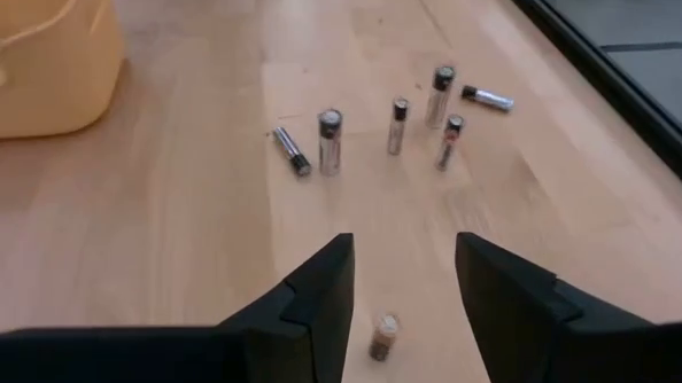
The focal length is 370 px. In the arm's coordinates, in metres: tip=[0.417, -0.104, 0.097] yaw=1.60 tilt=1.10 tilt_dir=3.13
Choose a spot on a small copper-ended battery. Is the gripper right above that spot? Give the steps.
Small copper-ended battery: at (386, 329)
Going straight down, the gripper lands at: (384, 323)
Error right in the picture ≈ 0.000 m
Error up in the picture ≈ -0.003 m
Picture right, in the arm's axes = (cos(yaw), sin(yaw)) = (cos(1.60), sin(1.60)) = (-0.029, 1.000)
Picture up, in the arm's axes = (-sin(yaw), cos(yaw)) = (-1.000, -0.029)
Move = error right × picture right + error up × picture up = 0.000 × (-0.029, 1.000) + (-0.003) × (-1.000, -0.029) = (0.003, 0.000) m
Target = tip + move = (0.417, -0.104) + (0.003, 0.000) = (0.420, -0.104) m
Length of the move = √(0.003² + 0.000²) = 0.003 m
Lined up (within 0.02 m)? 0.003 < 0.02, so yes
